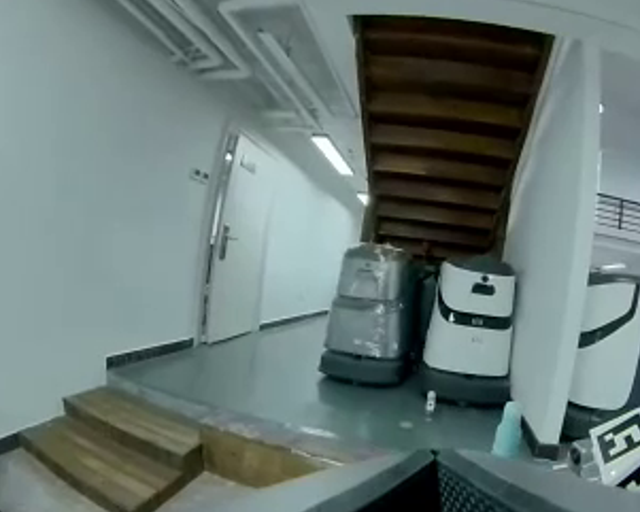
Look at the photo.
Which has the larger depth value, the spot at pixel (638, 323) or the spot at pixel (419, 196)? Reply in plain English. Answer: The spot at pixel (419, 196), by depth.
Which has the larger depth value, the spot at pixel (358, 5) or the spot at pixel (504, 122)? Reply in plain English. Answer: The spot at pixel (504, 122), by depth.
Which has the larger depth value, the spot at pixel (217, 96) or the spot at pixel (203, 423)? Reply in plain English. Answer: The spot at pixel (217, 96), by depth.
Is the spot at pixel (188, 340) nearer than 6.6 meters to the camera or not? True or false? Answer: True
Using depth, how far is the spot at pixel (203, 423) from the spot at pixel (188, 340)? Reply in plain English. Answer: About 1.36 meters apart.
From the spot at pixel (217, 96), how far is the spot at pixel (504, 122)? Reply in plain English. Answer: Just about 2.32 meters.
